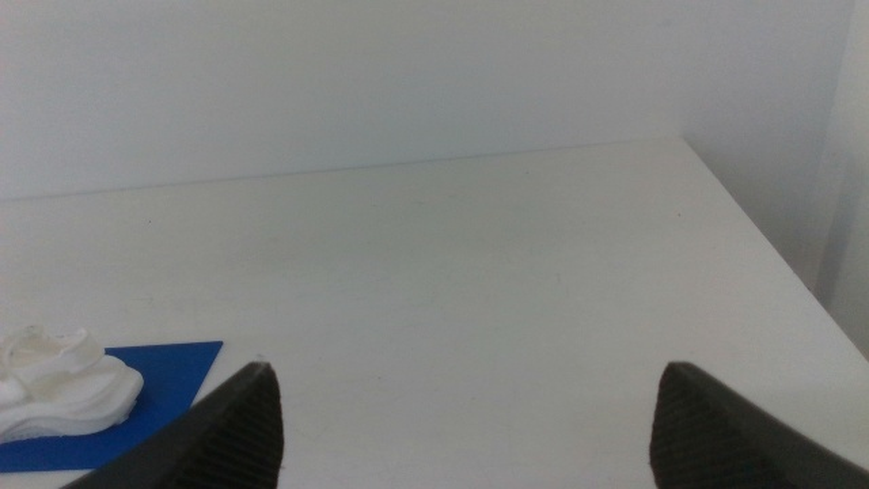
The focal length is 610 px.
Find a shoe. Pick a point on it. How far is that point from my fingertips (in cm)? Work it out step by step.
Where the fingertips would meet: pixel (463, 413), depth ≈ 11.9 cm
Shoe: pixel (61, 381), depth ≈ 35.0 cm
Forward = object depth − fingertip depth = 35.0 − 11.9 = 23.1 cm
Right of the fingertips ≈ -21.4 cm
Down from the fingertips ≈ 4.4 cm
Distance = √(forward² + right² + down²) = √(23.1² + (-21.4)² + 4.4²) = 31.8 cm
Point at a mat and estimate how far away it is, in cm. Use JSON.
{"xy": [162, 370], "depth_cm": 39.5}
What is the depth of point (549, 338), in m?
0.381
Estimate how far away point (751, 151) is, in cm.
64.1
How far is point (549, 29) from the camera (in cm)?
57.7
